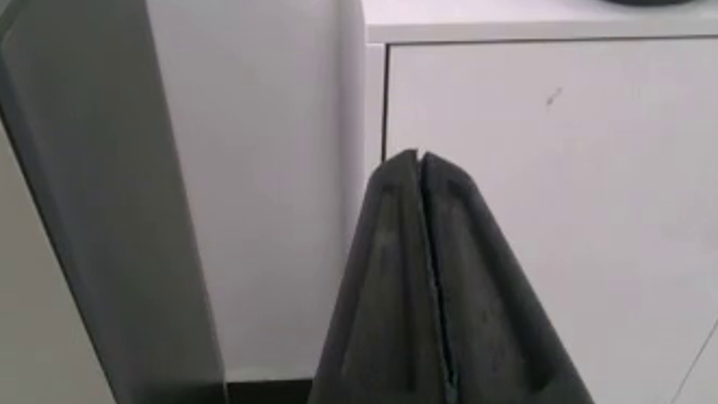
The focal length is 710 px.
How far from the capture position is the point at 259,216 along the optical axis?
3.027 feet

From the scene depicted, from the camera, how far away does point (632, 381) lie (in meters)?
0.628

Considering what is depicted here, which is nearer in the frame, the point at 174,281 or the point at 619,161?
the point at 619,161

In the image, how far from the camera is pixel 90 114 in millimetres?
554

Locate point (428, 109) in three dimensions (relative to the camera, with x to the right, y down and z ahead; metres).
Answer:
(0.041, -0.054, 0.418)

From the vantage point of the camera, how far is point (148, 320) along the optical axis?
710 millimetres

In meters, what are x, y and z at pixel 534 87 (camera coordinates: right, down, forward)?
(0.102, -0.066, 0.410)

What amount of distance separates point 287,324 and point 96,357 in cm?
50.6

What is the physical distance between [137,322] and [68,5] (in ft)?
0.981

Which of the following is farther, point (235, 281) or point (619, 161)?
point (235, 281)

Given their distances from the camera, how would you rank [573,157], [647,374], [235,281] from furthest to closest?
[235,281] > [647,374] > [573,157]

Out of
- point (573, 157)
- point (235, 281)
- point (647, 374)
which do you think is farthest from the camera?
point (235, 281)

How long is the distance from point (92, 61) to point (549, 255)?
384mm

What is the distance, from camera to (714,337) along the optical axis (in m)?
0.591

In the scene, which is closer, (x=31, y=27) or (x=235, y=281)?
(x=31, y=27)

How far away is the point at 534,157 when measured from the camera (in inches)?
17.52

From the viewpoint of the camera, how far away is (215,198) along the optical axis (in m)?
0.900

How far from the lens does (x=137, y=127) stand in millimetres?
685

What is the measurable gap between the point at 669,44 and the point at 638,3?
2.9 centimetres

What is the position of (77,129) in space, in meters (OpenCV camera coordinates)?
(-0.209, -0.054, 0.527)

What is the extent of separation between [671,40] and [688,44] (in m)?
0.011

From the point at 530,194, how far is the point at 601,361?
0.721 feet

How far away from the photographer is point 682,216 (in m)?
0.488
